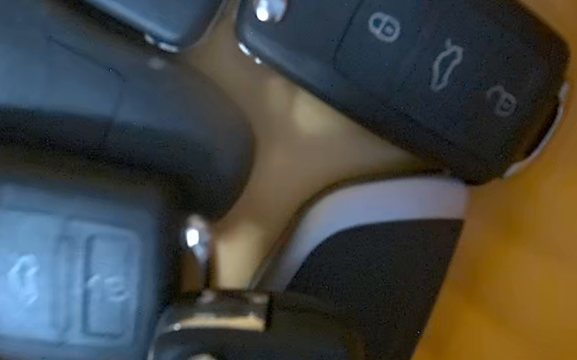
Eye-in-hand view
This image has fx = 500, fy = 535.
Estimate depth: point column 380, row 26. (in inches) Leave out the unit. 3.6
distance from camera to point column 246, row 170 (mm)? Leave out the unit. 95
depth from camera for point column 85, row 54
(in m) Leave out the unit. 0.081
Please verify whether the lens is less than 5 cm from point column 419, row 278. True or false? False
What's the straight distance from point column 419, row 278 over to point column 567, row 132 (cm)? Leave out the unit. 3.9
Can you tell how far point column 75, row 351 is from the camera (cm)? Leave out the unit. 8.0
